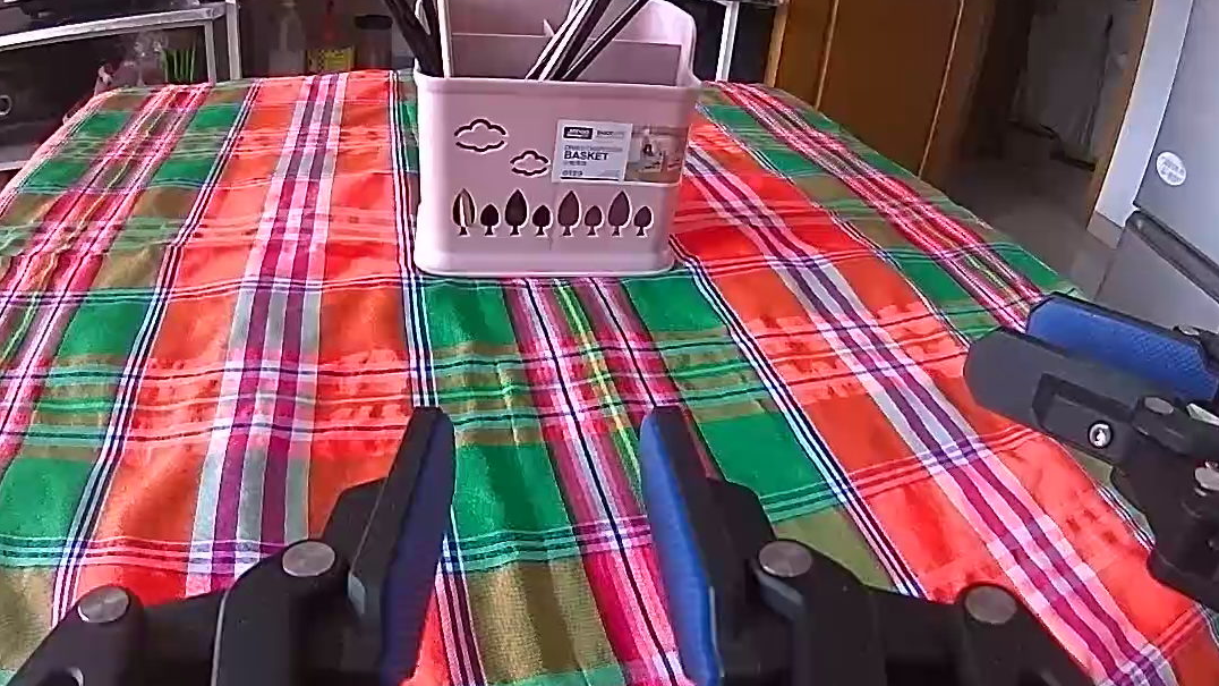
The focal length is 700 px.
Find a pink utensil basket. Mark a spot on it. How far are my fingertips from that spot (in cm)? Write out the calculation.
Where the fingertips would meet: pixel (551, 428), depth ≈ 13.1 cm
Pink utensil basket: pixel (538, 176), depth ≈ 36.2 cm
Ahead = object depth − fingertip depth = 36.2 − 13.1 = 23.1 cm
Right of the fingertips ≈ -0.7 cm
Down from the fingertips ≈ -7.1 cm
Distance = √(ahead² + right² + down²) = √(23.1² + (-0.7)² + (-7.1)²) = 24.2 cm
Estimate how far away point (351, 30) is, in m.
1.513
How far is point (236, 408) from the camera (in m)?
0.265
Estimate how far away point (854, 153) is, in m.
0.608
